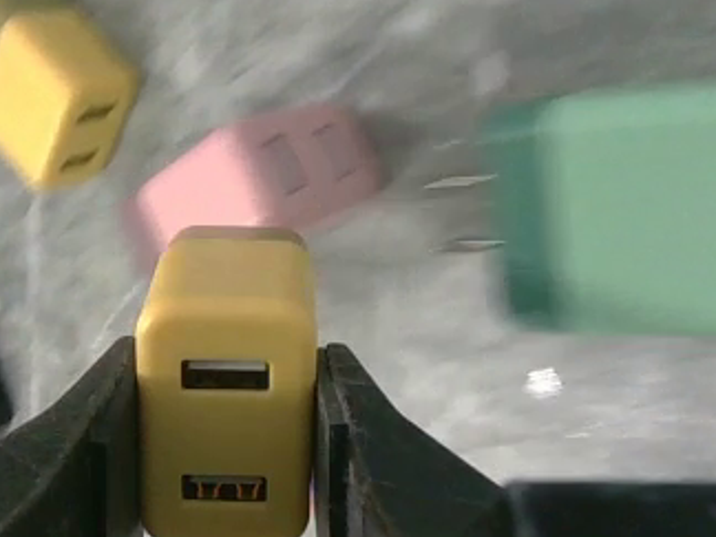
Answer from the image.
* **the point at <343, 443>/the point at <133, 405> closer to camera:** the point at <343, 443>
* **the point at <516, 270> distance from viewpoint:** 15.7 cm
* **relative depth the point at <74, 188> wrt the point at <469, 513>:** 19.7 cm
* **measured depth of the point at <138, 18>:** 23.4 cm
